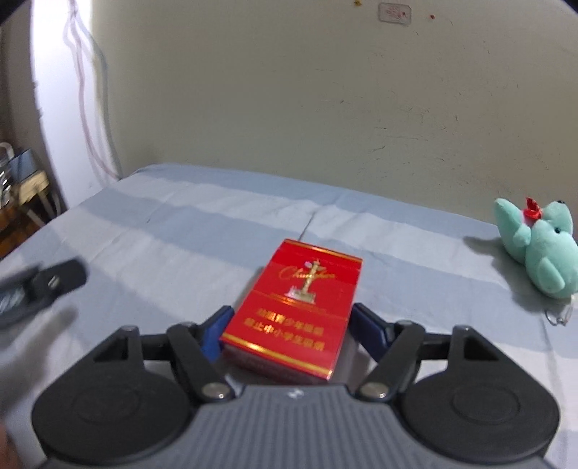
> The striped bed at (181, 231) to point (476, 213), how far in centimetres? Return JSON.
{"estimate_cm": 32.5}
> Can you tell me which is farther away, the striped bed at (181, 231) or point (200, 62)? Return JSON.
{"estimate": "point (200, 62)"}
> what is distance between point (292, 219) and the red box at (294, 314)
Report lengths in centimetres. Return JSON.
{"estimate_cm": 15.1}
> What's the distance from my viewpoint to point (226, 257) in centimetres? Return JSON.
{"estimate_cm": 21.1}
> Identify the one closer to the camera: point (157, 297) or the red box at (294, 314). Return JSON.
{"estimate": "red box at (294, 314)"}
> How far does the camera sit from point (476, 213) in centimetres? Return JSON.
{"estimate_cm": 26.4}
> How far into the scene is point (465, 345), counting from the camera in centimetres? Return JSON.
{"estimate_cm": 7.6}
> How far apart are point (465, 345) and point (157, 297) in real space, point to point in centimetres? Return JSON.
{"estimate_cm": 18.7}
